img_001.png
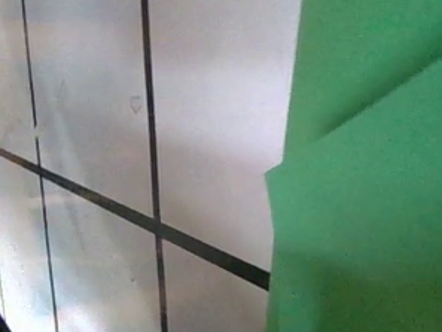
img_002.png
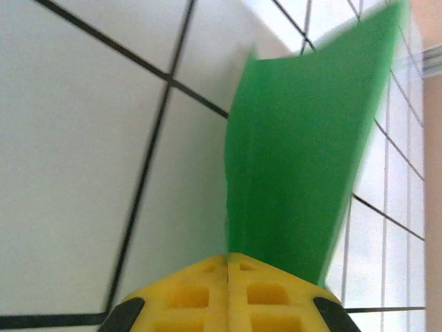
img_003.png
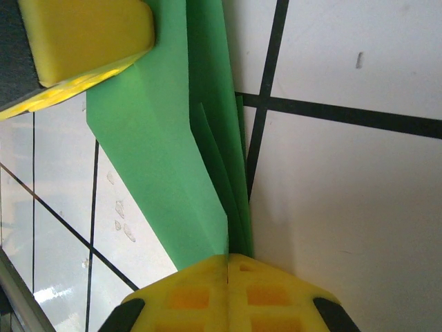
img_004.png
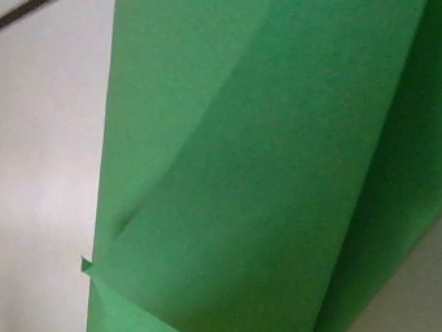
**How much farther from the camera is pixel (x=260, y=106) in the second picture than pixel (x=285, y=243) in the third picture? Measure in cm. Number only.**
5.9

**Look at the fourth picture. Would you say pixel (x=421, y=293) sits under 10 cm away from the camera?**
yes

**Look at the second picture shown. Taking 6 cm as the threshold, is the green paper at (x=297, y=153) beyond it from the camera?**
yes

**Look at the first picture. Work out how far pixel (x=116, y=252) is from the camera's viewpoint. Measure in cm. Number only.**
17.6

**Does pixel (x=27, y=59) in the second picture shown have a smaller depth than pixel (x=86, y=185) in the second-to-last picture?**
yes

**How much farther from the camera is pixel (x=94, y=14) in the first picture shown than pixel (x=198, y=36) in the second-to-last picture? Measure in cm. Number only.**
7.6

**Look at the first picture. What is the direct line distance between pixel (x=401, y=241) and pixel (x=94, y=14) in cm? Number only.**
12.1

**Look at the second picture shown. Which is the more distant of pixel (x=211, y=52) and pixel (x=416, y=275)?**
pixel (x=416, y=275)

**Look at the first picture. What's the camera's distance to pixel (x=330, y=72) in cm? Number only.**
8.1

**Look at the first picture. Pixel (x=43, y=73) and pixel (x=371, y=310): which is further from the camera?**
pixel (x=43, y=73)

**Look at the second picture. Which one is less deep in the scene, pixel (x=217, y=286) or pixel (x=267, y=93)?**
pixel (x=217, y=286)

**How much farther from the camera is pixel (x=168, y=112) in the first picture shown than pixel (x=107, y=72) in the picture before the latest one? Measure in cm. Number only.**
3.4

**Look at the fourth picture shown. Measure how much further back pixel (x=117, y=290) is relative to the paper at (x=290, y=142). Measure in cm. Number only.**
2.6

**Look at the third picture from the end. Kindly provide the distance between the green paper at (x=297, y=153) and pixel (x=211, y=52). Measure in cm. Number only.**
7.2

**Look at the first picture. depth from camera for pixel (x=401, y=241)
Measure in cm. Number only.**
7.2

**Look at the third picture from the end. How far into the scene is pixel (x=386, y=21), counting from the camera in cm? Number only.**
8.6

